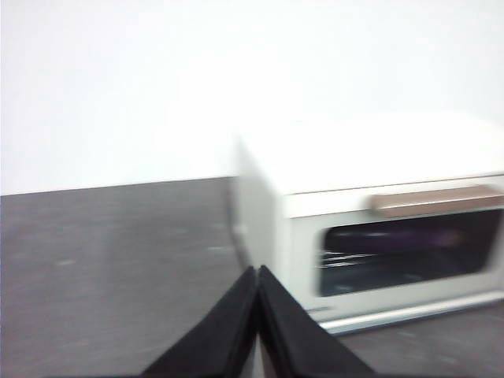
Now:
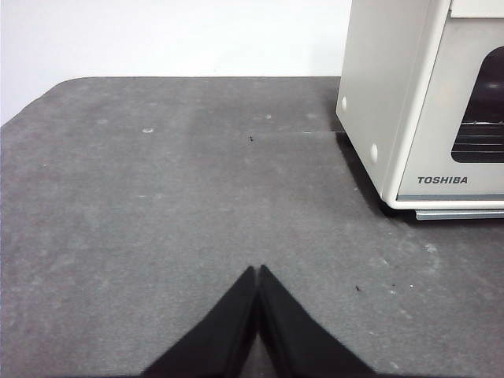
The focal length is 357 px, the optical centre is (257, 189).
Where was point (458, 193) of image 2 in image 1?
[329, 316]
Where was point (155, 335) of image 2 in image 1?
out of view
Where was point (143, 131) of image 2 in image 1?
[61, 263]
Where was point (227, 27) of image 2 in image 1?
[140, 144]
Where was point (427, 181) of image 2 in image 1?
hidden
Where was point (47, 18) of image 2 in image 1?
out of view
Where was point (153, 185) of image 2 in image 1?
[74, 331]
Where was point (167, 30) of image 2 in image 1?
[81, 150]
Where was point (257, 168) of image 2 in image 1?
[171, 296]
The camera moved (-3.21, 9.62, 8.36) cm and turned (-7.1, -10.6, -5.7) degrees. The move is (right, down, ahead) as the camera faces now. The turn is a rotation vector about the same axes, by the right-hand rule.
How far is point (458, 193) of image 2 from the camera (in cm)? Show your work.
Match in image 1: (329, 316)
Lens distortion: small
With the camera's turn undone = (329, 316) rotated by (7.1, 10.6, 5.7) degrees = (386, 283)
Shift in y = 283 − 193 = 90 px
Pixels from centre = 283 − 189 = 94 px
Depth = (focal length × move down − pixels from centre × move ahead) ÷ shift = (357 × 9.62 − 94 × 8.36) ÷ 90 = (3434.34 − 785.84) ÷ 90 = 2648.5 ÷ 90 = 29.4 cm
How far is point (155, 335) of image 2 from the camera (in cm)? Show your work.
Match in image 1: out of view, so can't triangulate
Estimated depth ≈ 23.4 cm
